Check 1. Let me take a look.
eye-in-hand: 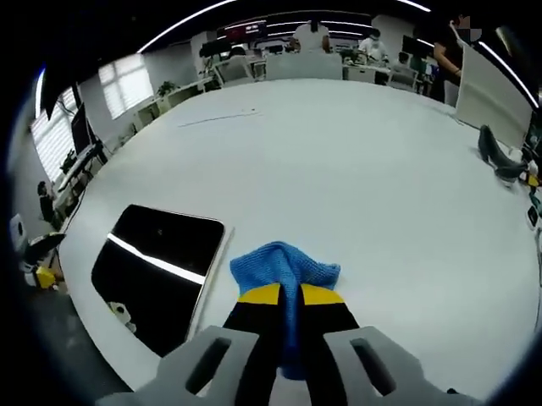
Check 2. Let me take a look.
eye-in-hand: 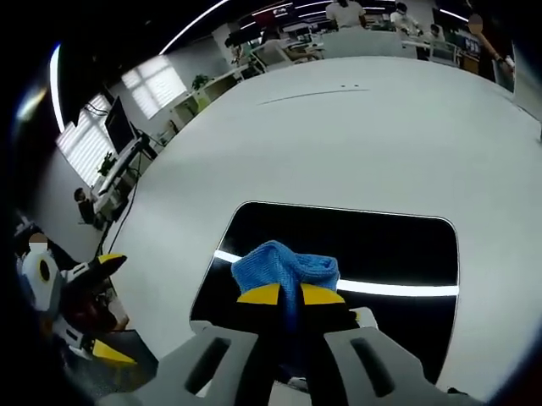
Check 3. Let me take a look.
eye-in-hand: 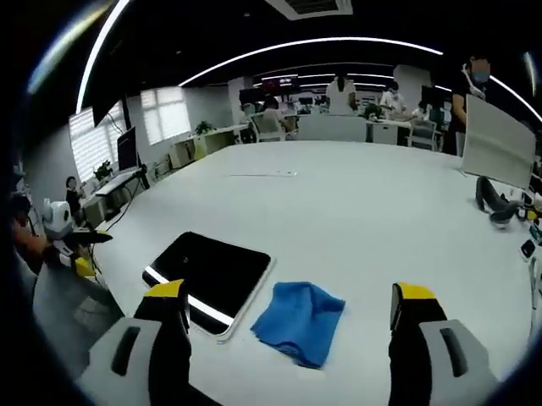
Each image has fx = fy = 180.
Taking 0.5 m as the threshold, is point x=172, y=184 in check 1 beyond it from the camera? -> No
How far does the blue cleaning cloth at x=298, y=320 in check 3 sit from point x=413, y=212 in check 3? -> 0.352 m
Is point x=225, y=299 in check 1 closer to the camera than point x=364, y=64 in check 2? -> Yes
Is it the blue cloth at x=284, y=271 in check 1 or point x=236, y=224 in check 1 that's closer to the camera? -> The blue cloth at x=284, y=271 in check 1
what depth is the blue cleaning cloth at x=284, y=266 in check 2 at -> 0.112 m
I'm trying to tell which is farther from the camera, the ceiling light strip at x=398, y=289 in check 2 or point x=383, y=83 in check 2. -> Point x=383, y=83 in check 2
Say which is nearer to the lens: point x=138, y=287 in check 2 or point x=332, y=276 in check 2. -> Point x=332, y=276 in check 2
